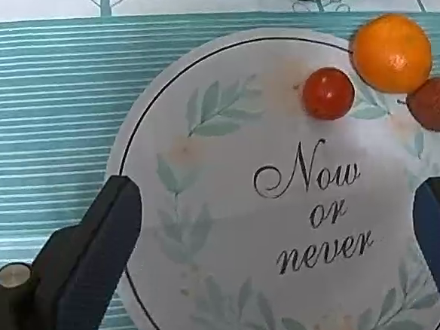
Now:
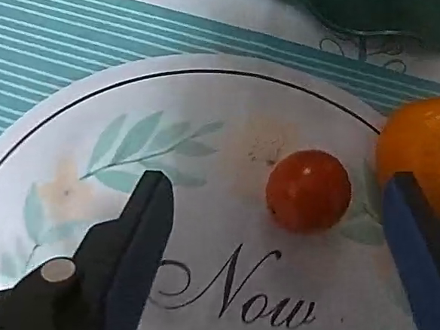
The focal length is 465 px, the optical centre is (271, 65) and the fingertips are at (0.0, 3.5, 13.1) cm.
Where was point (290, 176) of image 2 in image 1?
[313, 89]
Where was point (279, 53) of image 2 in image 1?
[272, 21]
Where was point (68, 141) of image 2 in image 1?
[168, 118]
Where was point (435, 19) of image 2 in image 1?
out of view
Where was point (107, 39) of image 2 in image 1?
[161, 45]
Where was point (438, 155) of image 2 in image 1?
[394, 53]
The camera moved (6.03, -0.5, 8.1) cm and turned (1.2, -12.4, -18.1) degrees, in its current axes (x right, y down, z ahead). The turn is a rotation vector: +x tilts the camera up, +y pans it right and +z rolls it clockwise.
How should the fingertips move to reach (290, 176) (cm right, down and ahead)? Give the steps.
In image 1: (313, 89)
Lens distortion: small
Corrected for the turn = (313, 89) rotated by (-1.2, 12.4, 18.1) degrees = (405, 129)
Disparity in x = 405 - 290 = 115 px
Pixels from centre = 405 - 271 = 134 px
Depth = (focal length × move right - pixels from centre × move ahead) / disparity = (465 × 6.03 - 134 × 8.1) / 115 = (2803.95 - 1085.4) / 115 = 1718.55 / 115 = 14.9 cm
Right of the camera = (x - centre x) × depth / focal length = (290 - 271) × 14.9 / 465 = 0.6 cm
Down from the camera = (y - centre y) × depth / focal length = (176 - 65) × 14.9 / 465 = 3.6 cm
Offset = (right, down, depth) - fingertips = (0.6, 3.6, 14.9) - (0.0, 3.5, 13.1) = (0.6, 0.1, 1.8) cm
Between the fingers? no
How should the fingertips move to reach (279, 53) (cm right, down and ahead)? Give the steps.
In image 1: (272, 21)
Lens distortion: small
Corrected for the turn = (272, 21) rotated by (-1.2, 12.4, 18.1) degrees = (385, 48)
Disparity in x = 385 - 279 = 106 px
Pixels from centre = 385 - 271 = 114 px
Depth = (focal length × move right - pixels from centre × move ahead) / disparity = (465 × 6.03 - 114 × 8.1) / 106 = (2803.95 - 923.4) / 106 = 1880.55 / 106 = 17.7 cm
Right of the camera = (x - centre x) × depth / focal length = (279 - 271) × 17.7 / 465 = 0.3 cm
Down from the camera = (y - centre y) × depth / focal length = (53 - 65) × 17.7 / 465 = -0.5 cm
Offset = (right, down, depth) - fingertips = (0.3, -0.5, 17.7) - (0.0, 3.5, 13.1) = (0.3, -4.0, 4.6) cm
Between the fingers? no
